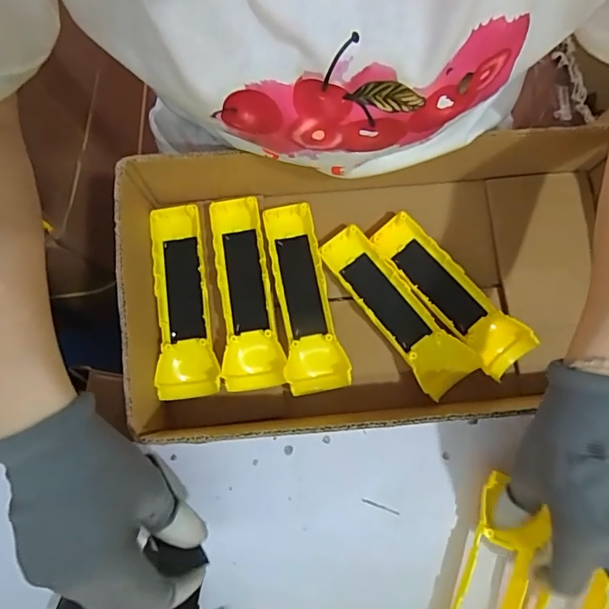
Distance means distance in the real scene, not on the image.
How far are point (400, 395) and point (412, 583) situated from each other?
13.6cm

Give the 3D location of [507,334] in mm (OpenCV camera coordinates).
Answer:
(177, 26, 414)

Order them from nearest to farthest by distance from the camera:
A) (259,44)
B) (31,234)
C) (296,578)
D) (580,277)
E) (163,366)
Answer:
(259,44), (31,234), (296,578), (163,366), (580,277)

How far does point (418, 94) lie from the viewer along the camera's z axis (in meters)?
0.256

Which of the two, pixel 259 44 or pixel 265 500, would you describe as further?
pixel 265 500

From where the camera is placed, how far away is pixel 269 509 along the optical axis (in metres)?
0.352

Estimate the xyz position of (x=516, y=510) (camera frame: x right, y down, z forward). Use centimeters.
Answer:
(14.3, 13.9, 32.0)

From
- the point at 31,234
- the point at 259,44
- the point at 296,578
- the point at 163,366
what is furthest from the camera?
the point at 163,366

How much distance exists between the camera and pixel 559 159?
437mm

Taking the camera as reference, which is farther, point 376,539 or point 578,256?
point 578,256

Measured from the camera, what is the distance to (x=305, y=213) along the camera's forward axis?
424 mm

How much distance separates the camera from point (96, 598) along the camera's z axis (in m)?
0.254

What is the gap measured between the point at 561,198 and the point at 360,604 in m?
0.392

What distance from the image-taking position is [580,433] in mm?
275

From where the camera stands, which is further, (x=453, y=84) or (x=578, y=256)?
(x=578, y=256)

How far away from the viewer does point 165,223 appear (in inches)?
16.39

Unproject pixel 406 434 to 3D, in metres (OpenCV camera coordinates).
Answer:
(0.079, 0.101, 0.368)

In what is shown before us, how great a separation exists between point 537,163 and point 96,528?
0.459m

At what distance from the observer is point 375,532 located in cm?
35.1

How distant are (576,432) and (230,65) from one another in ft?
0.939

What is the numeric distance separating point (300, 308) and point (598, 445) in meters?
0.237

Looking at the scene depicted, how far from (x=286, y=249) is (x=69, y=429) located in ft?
0.775

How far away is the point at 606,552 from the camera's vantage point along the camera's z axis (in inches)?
10.59
